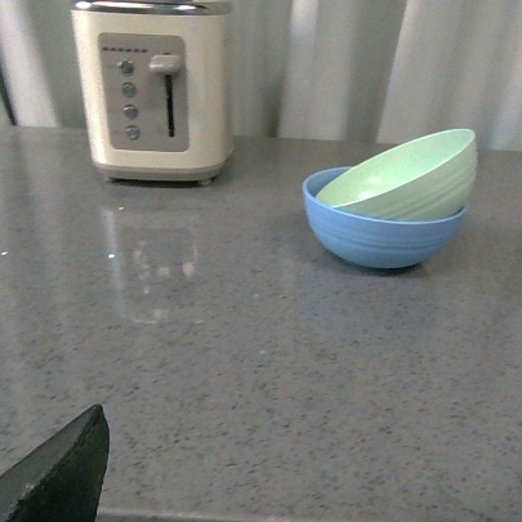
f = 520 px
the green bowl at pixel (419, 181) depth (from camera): 37.6 centimetres
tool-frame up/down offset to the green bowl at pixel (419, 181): down by 3.2 centimetres
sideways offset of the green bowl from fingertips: right by 10.4 centimetres
